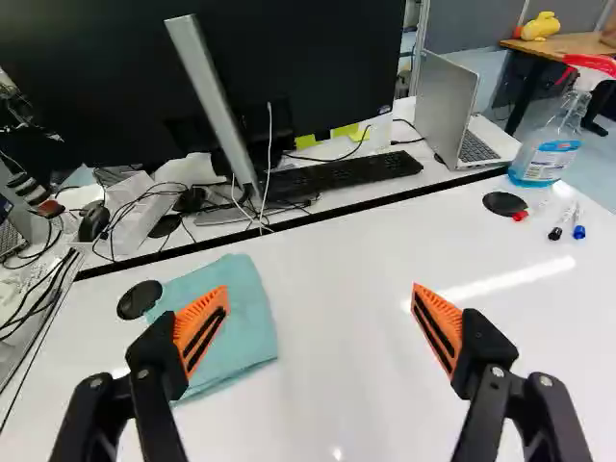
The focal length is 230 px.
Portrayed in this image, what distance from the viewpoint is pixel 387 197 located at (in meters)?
0.59

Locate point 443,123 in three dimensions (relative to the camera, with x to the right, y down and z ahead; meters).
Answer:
(0.339, -0.313, 0.615)

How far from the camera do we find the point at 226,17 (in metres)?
0.38

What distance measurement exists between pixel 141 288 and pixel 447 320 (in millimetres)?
559

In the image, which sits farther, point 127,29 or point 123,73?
point 123,73

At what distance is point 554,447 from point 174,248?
2.061 feet

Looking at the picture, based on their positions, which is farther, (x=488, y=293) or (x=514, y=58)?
(x=514, y=58)

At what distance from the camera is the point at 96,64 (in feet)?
1.27

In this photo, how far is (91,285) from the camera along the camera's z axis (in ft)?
1.63

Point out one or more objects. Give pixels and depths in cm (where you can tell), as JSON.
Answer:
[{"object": "round black cable cover", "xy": [141, 300]}, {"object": "laptop", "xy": [460, 111], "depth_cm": 52.9}, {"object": "keyboard", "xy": [345, 176], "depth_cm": 61.5}, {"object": "towel", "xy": [240, 314], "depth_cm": 39.7}, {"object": "spray bottle", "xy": [556, 134], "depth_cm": 46.1}]

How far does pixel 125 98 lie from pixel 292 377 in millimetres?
590

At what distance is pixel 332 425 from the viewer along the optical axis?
29.2 cm

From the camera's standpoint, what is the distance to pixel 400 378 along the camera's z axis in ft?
1.05

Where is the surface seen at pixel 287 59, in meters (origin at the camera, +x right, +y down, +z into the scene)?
(-0.057, -0.352, 0.445)

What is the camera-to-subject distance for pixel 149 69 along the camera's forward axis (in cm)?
40.9

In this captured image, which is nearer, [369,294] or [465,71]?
[369,294]

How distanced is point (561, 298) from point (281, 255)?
19.53 inches

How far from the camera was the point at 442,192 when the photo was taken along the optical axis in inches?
22.77
